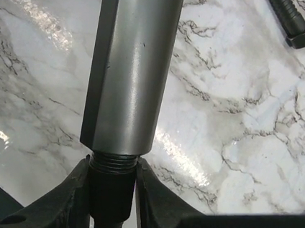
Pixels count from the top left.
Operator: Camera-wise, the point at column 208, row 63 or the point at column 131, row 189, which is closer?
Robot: The point at column 131, row 189
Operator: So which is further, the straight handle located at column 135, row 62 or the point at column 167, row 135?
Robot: The point at column 167, row 135
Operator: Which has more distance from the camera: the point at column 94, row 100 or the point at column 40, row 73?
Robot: The point at column 40, row 73
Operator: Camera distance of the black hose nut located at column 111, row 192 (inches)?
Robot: ~4.7 in
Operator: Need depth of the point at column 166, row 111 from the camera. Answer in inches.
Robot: ~9.6 in
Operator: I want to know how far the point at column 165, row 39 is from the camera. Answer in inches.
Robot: ~4.4 in
